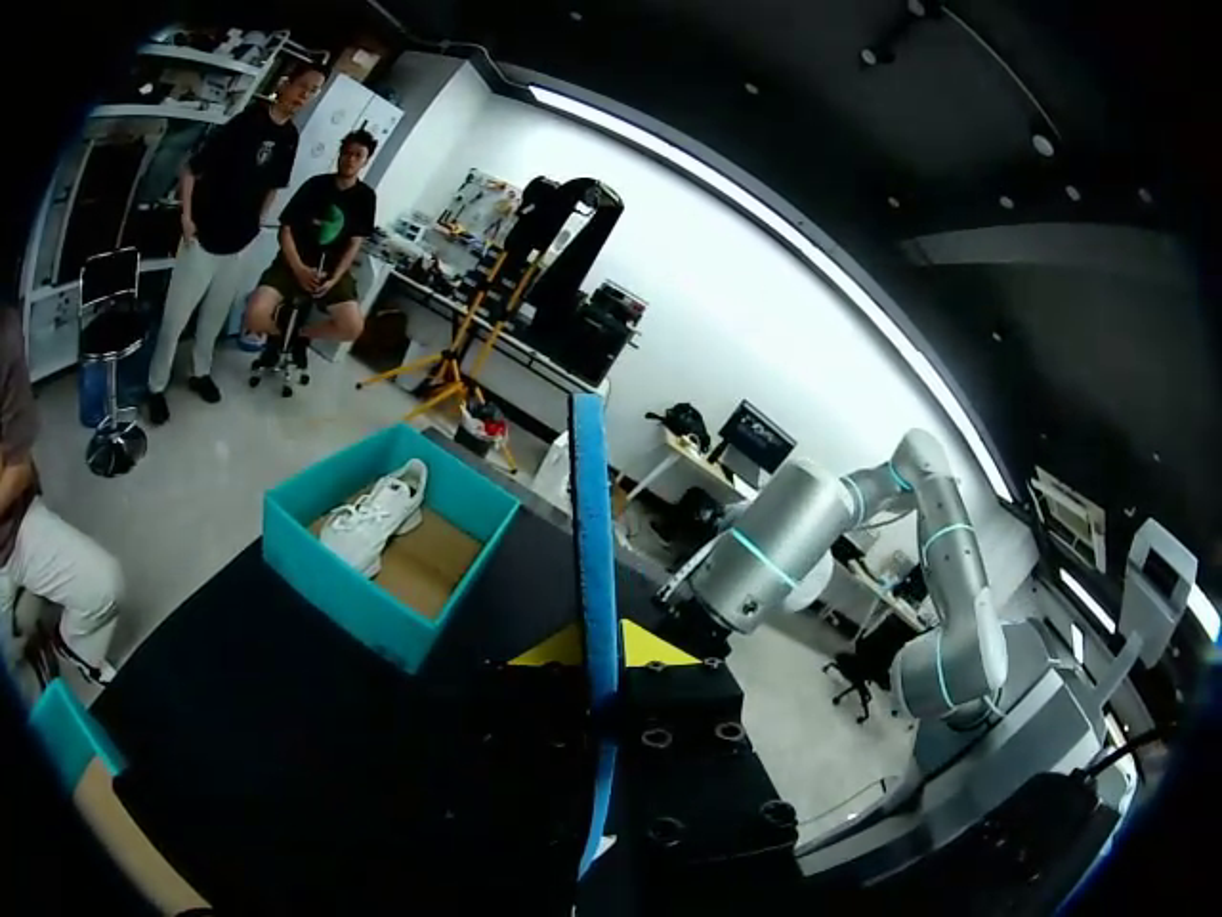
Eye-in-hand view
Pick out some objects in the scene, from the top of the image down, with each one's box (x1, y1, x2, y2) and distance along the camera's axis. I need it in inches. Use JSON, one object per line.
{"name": "yellow tripod", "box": [355, 252, 538, 474], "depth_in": 104.5}
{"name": "black stool", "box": [248, 296, 313, 397], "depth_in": 71.5}
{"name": "black computer monitor", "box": [720, 401, 796, 474], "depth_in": 119.6}
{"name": "teal shoe box", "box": [263, 424, 519, 672], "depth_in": 30.3}
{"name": "white sneaker", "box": [321, 458, 428, 577], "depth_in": 20.8}
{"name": "black office chair", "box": [823, 651, 873, 724], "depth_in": 102.6}

